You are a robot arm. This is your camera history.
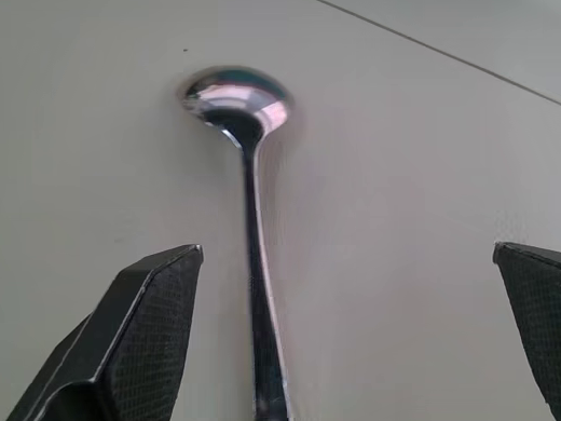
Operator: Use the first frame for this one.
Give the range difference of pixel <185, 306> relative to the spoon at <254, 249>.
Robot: -0.050m
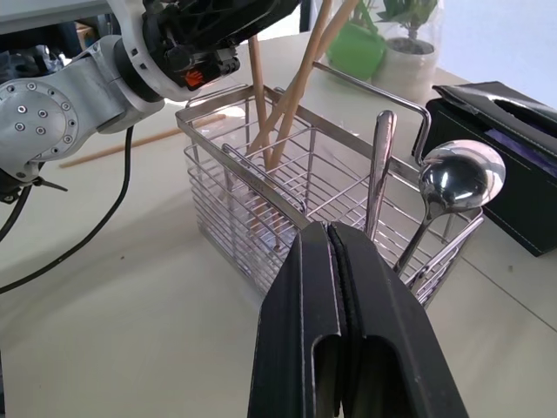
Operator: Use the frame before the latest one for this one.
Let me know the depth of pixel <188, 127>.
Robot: 0.158m
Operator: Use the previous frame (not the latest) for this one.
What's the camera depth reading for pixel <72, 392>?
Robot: 0.055m
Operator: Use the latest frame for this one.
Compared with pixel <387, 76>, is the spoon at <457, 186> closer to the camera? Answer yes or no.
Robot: yes
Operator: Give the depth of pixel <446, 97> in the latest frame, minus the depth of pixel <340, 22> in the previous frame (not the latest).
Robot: 0.196m
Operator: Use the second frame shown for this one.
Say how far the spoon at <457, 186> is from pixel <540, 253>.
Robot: 0.229m
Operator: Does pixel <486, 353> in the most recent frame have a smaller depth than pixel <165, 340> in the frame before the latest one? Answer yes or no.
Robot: no
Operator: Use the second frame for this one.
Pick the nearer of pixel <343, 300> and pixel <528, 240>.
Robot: pixel <343, 300>
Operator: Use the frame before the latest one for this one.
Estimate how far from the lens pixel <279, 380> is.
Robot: 0.120m
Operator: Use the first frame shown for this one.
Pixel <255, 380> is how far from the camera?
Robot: 0.118m
